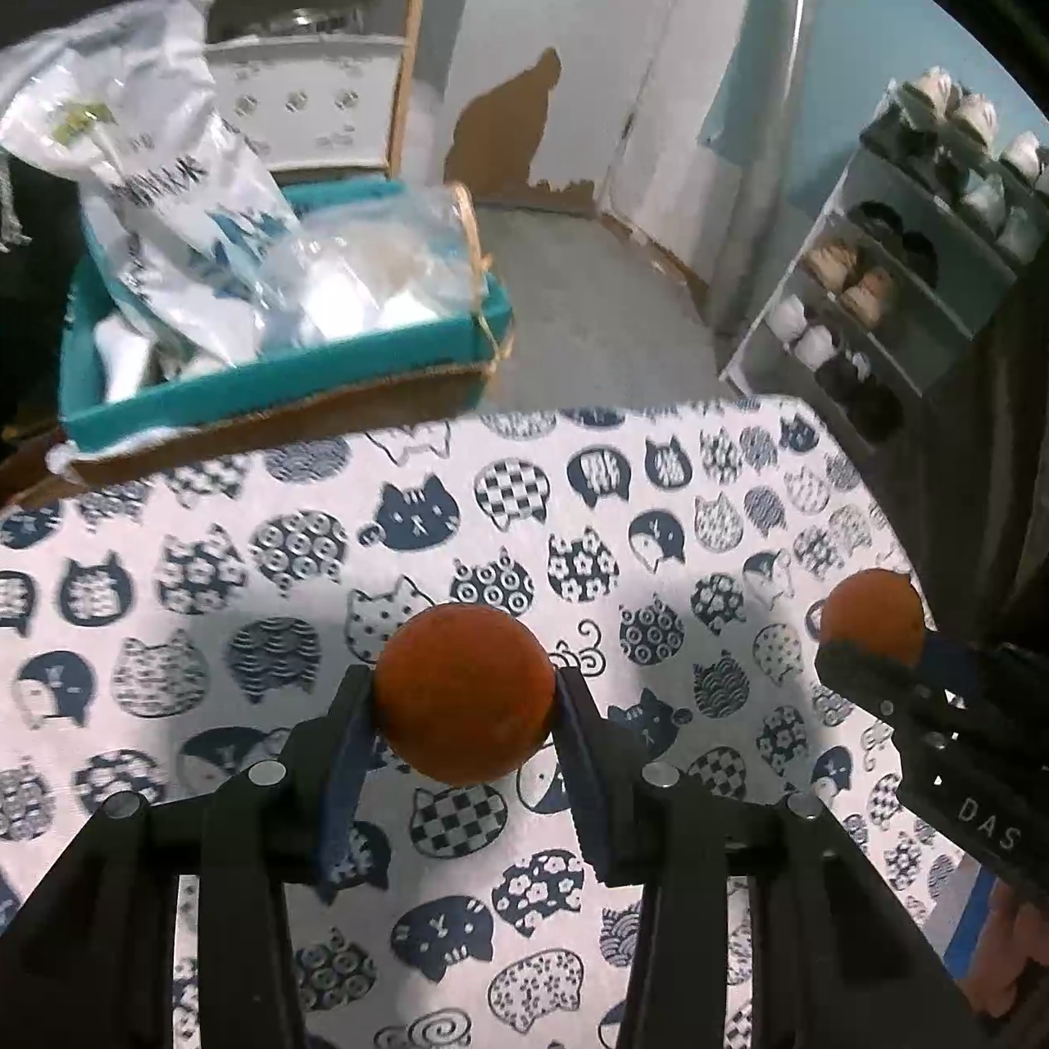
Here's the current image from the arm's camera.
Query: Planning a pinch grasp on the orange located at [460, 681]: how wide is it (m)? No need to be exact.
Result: 0.04 m
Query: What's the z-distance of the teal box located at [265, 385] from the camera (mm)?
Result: 310 mm
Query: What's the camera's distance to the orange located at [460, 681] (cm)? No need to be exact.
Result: 10 cm
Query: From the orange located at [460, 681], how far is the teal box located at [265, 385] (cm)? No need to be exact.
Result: 28 cm
